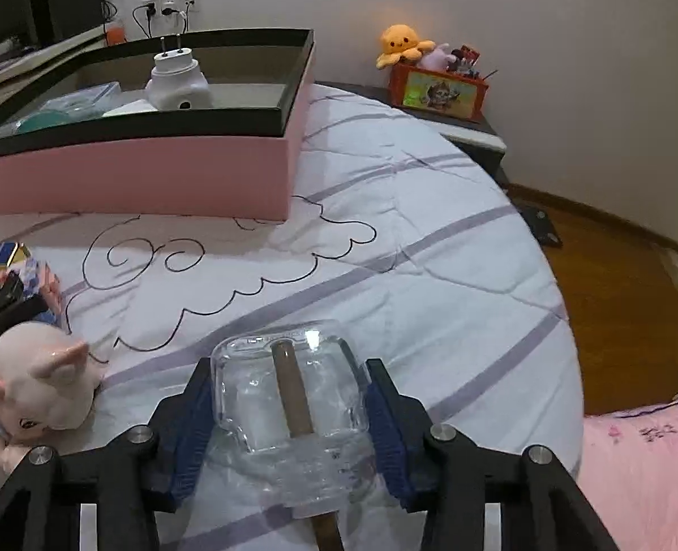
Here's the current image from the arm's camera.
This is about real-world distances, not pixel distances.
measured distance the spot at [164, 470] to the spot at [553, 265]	148.0 centimeters
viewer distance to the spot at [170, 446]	6.8 centimeters
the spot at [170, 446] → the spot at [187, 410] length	1.4 centimeters
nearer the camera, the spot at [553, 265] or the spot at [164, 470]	the spot at [164, 470]
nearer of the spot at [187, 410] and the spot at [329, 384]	the spot at [187, 410]
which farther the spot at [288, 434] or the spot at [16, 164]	the spot at [16, 164]
